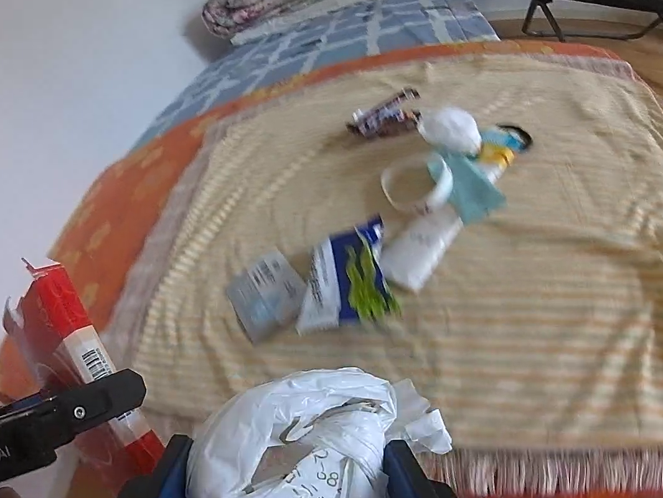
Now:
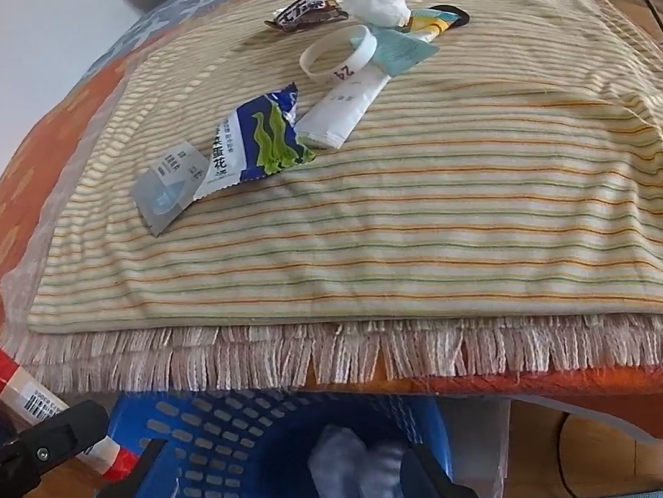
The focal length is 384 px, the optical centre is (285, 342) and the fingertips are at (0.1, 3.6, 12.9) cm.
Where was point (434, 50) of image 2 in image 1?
[502, 197]
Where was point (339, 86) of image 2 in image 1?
[418, 222]
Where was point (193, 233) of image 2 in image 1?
[289, 348]
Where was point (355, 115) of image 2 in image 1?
[432, 262]
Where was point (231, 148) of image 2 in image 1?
[326, 280]
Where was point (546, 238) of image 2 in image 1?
[570, 387]
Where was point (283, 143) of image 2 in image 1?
[373, 287]
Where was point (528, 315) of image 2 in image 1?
[546, 451]
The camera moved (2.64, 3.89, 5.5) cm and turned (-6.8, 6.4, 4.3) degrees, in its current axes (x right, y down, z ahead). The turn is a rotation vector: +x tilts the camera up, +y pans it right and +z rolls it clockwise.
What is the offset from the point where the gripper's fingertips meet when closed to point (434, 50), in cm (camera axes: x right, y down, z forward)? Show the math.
Match in image 1: (502, 197)
Lens distortion: too large to triangulate
Depth by eye ≈ 17.1 cm
Right of the camera ≈ 9.1 cm
Down from the camera ≈ -17.9 cm
Offset = (right, down, depth) − fingertips = (9.1, -17.9, 17.1) − (0.1, 3.6, 12.9) = (9.0, -21.5, 4.2) cm
Between the fingers? no
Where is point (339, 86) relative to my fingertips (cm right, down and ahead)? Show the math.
Match in image 1: (418, 222)
Lens distortion: too large to triangulate
Depth by eye ≈ 20.7 cm
Right of the camera ≈ 3.5 cm
Down from the camera ≈ -16.6 cm
Offset = (right, down, depth) − fingertips = (3.5, -16.6, 20.7) − (0.1, 3.6, 12.9) = (3.4, -20.2, 7.8) cm
Between the fingers? no
